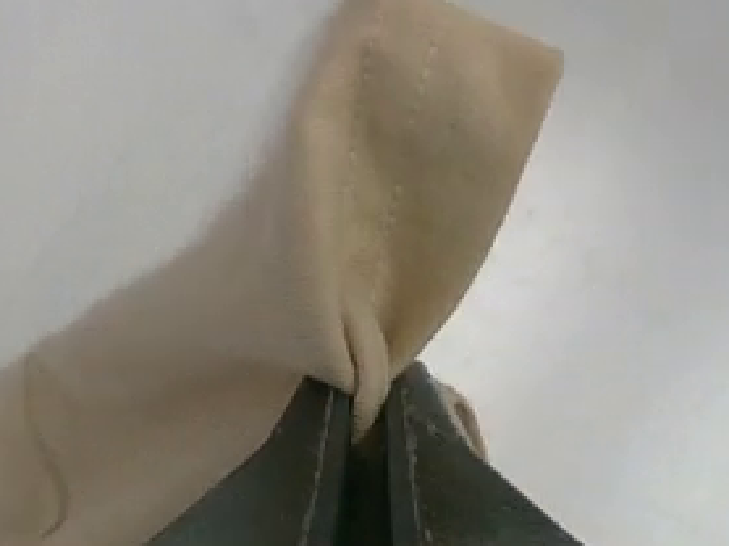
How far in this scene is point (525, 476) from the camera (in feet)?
1.569

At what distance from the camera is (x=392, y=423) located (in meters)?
0.116

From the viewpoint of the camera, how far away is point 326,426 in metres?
0.115

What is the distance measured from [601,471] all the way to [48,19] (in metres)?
0.340

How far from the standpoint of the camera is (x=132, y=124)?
0.490 meters

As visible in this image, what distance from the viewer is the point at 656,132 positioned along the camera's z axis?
50.8 cm

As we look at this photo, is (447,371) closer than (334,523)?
No

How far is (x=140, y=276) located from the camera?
47.1 cm

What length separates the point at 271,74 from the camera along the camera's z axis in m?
0.499

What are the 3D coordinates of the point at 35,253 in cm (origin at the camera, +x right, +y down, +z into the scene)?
(-15.2, -0.9, 47.8)

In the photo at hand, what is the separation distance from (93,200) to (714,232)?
0.300 meters

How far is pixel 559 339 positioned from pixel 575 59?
14.1 cm

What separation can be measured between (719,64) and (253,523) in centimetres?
48.7

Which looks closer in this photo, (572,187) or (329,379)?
(329,379)

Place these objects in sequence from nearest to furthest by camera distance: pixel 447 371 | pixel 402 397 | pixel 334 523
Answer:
pixel 334 523 → pixel 402 397 → pixel 447 371

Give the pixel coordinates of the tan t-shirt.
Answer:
[418, 143]

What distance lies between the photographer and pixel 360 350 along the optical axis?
134mm

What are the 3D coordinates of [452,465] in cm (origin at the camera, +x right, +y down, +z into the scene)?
(0.9, 1.9, 10.2)
